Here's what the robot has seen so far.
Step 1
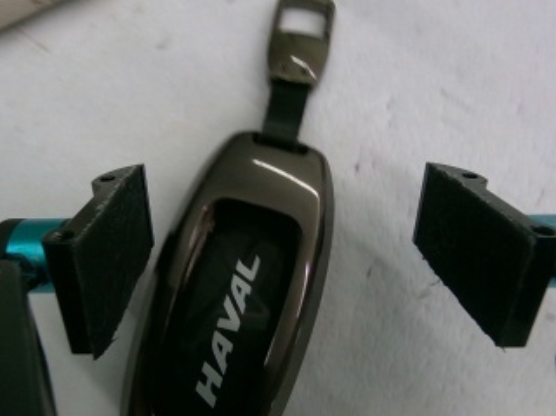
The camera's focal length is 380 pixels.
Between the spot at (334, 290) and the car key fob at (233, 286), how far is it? It's about 33 mm.
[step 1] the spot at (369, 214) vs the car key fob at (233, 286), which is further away Looks like the spot at (369, 214).
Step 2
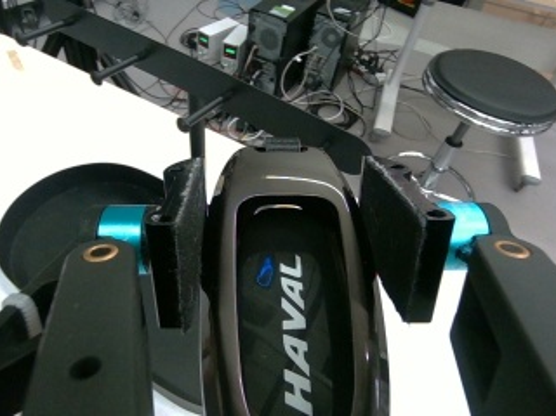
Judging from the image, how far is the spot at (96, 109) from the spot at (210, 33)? Approximately 993 mm.
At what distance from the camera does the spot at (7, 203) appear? Its depth is about 354 mm.
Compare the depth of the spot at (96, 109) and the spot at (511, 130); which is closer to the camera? The spot at (96, 109) sits closer.
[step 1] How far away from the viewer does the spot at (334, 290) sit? The depth is 108 mm.
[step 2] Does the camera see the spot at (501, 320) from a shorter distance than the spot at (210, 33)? Yes
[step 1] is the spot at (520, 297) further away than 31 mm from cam Yes
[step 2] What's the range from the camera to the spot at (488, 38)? About 1795 mm.
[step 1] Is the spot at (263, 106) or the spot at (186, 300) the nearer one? I'd say the spot at (186, 300).
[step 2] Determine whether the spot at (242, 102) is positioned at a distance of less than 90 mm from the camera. No
